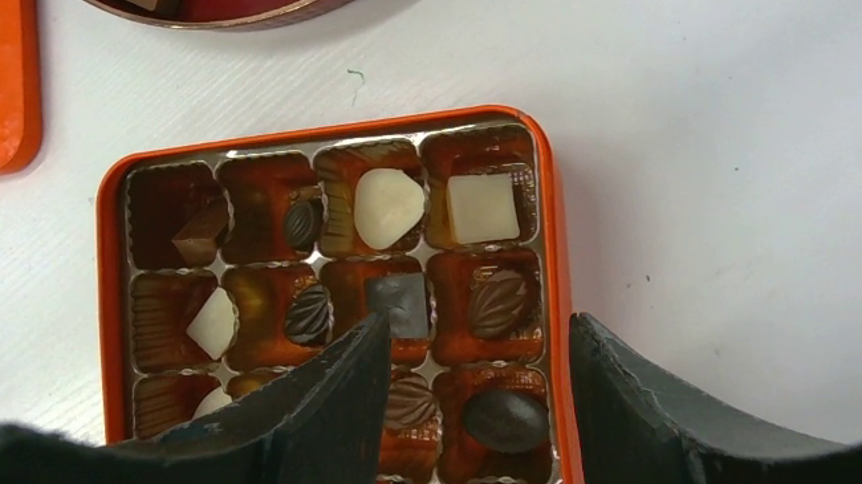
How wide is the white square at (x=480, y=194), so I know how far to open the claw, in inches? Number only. 1.0
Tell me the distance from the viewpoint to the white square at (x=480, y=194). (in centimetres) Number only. 23.0
